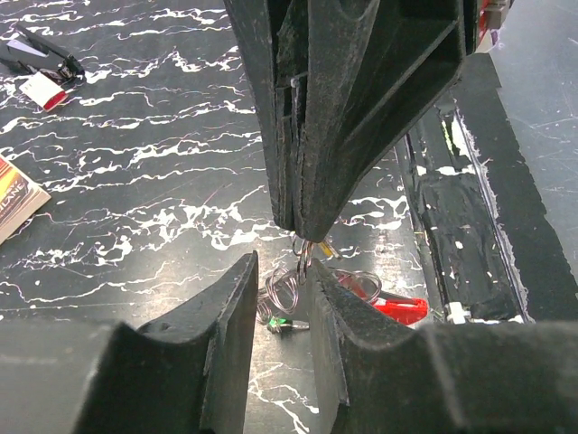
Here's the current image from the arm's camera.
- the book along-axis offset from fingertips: 0.201 metres.
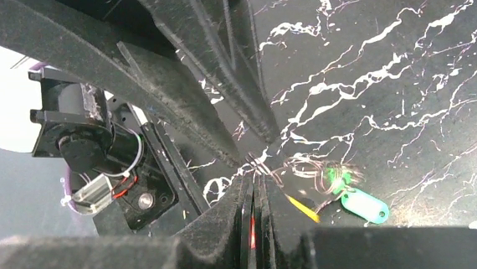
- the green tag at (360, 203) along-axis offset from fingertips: 0.077 metres.
